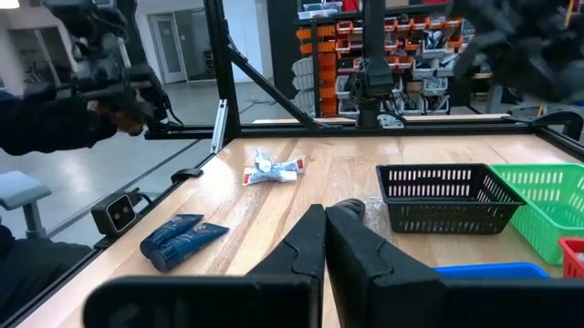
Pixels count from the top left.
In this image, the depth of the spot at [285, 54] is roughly 3570 millimeters.
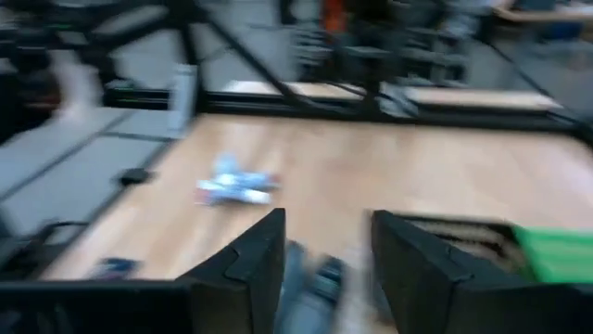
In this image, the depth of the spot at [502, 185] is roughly 444 millimeters.
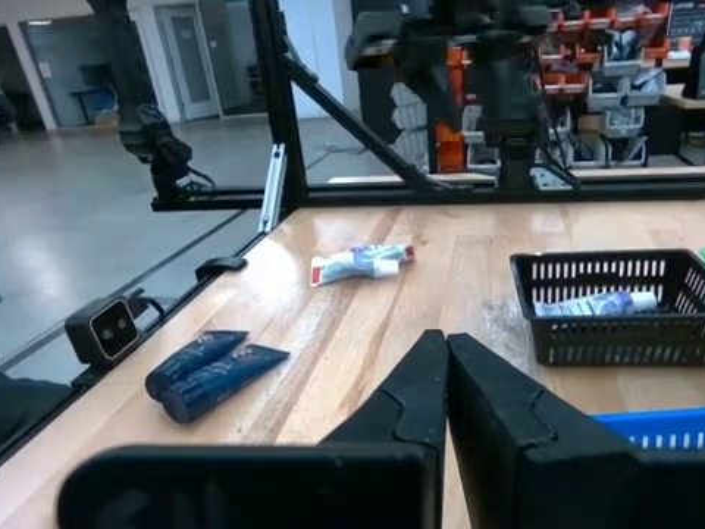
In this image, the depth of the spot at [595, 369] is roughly 349 millimeters.
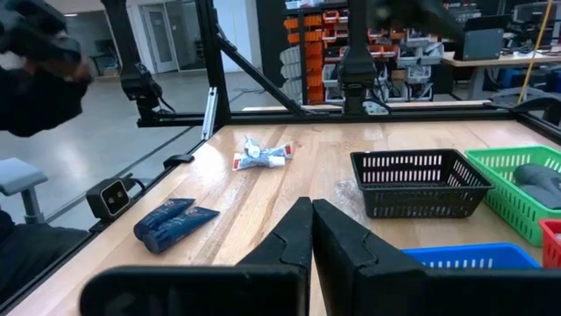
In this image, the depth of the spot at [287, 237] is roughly 70 millimeters.
